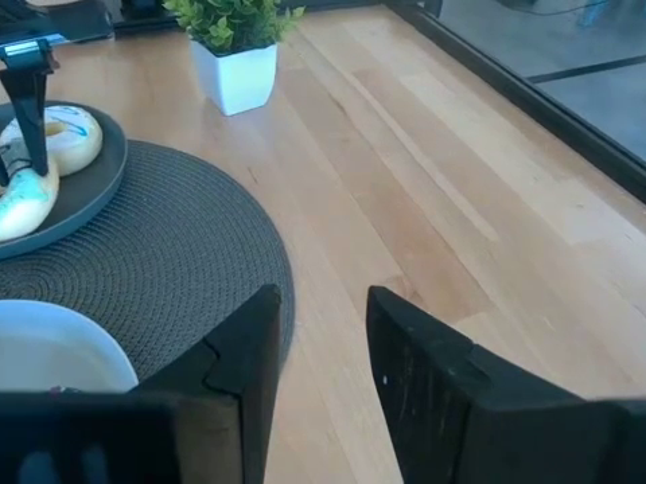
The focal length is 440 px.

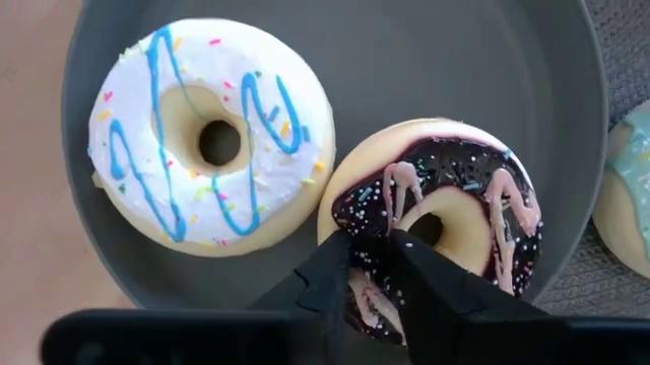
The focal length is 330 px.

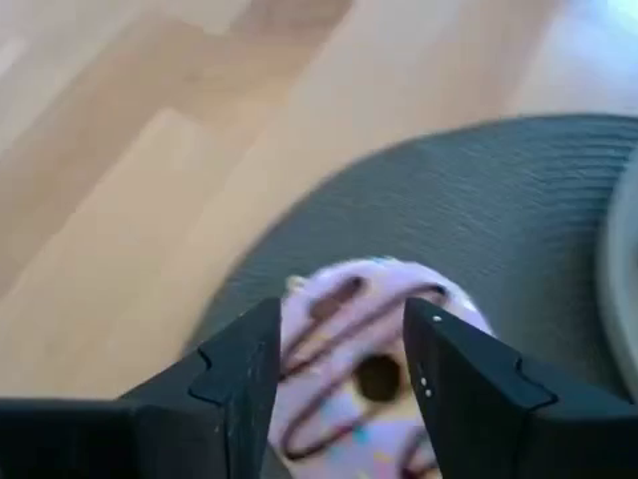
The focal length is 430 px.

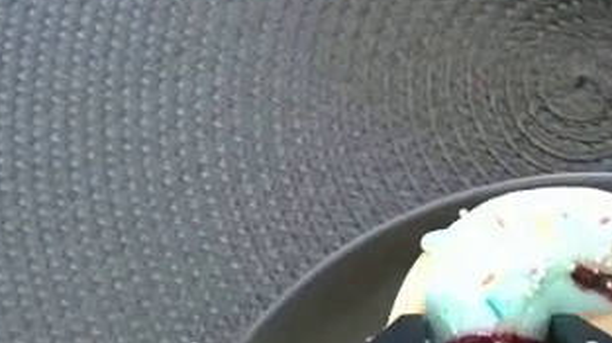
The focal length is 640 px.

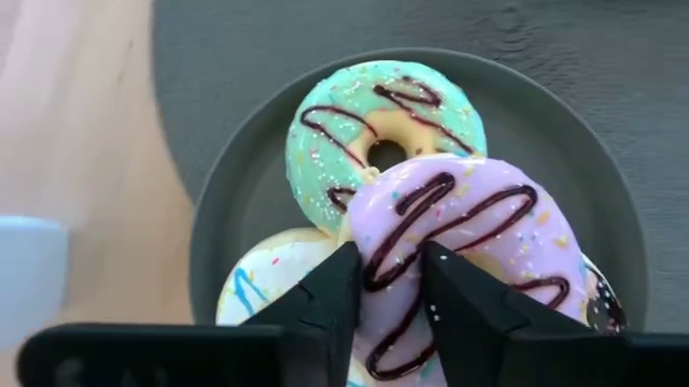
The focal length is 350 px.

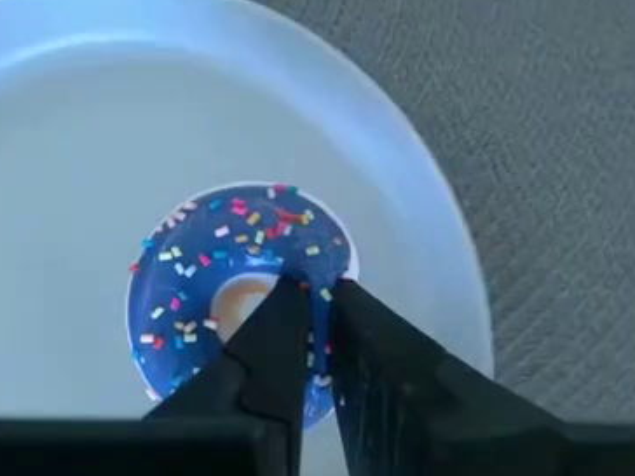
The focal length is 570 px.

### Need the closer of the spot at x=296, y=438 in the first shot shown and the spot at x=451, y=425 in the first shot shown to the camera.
spot at x=451, y=425 in the first shot shown

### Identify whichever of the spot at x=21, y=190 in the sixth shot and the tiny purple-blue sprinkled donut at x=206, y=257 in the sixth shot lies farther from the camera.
spot at x=21, y=190 in the sixth shot

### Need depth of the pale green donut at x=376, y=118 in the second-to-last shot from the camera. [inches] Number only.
5.5

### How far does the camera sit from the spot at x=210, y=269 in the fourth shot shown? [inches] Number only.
6.8

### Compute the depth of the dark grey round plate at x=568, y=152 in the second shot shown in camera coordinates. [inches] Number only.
5.5

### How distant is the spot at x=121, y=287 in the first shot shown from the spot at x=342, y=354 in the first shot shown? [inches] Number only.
6.3

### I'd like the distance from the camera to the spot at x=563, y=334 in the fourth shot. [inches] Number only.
3.5

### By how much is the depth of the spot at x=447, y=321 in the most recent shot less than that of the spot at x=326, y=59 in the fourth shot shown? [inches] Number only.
1.4

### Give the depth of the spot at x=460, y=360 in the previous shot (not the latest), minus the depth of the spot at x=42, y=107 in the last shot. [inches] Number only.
-3.5

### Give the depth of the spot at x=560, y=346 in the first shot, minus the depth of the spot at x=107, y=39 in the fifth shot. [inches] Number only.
4.4

